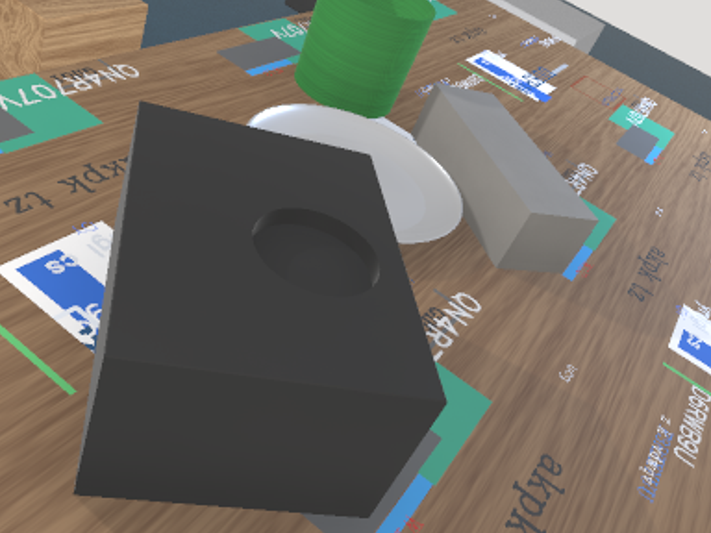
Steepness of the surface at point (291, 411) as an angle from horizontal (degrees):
90
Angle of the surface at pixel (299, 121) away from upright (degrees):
67
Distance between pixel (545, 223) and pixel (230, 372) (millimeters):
267
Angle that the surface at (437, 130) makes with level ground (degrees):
90
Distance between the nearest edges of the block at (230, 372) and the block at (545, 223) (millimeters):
117
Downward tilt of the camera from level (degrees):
35
